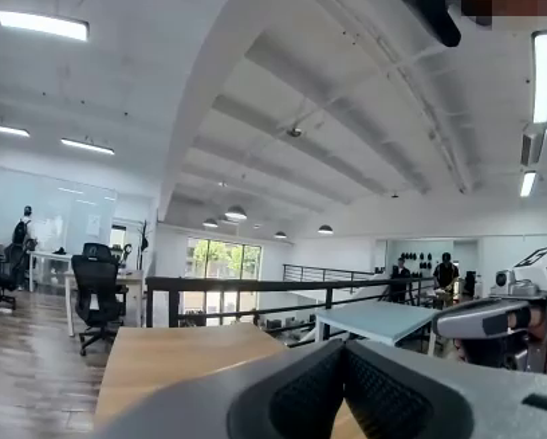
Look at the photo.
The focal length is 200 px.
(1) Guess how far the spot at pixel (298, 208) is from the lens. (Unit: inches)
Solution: 304
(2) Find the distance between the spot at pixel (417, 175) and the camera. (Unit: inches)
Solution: 169
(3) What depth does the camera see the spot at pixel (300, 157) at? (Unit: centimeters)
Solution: 487
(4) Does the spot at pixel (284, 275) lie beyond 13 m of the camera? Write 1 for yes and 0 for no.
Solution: 0
